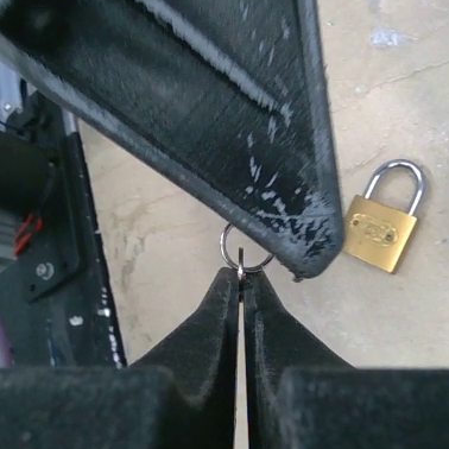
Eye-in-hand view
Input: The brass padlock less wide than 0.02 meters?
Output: no
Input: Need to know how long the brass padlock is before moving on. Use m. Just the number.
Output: 0.058
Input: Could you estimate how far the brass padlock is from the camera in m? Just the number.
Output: 0.264
